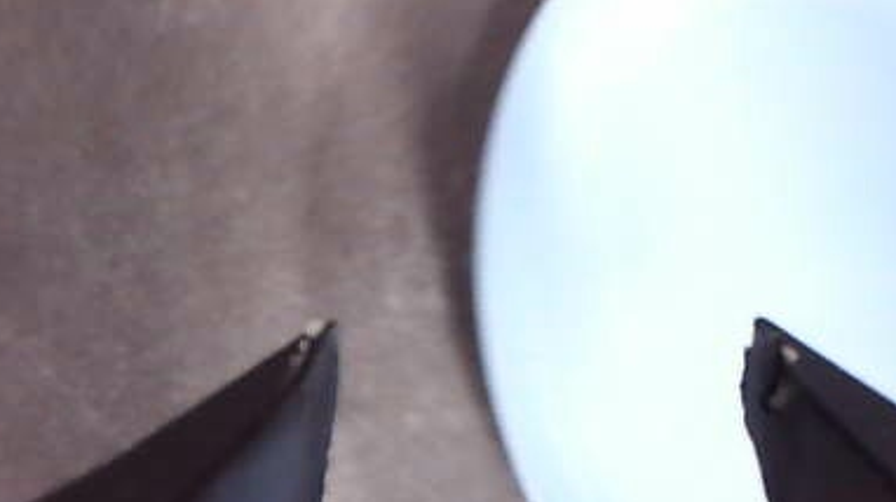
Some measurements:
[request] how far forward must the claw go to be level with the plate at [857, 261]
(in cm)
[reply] 11.3 cm from the fingertips.
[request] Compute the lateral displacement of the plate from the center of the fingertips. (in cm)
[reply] 7.5 cm to the right, more or less.
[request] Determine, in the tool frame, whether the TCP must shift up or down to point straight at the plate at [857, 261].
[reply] It's down.
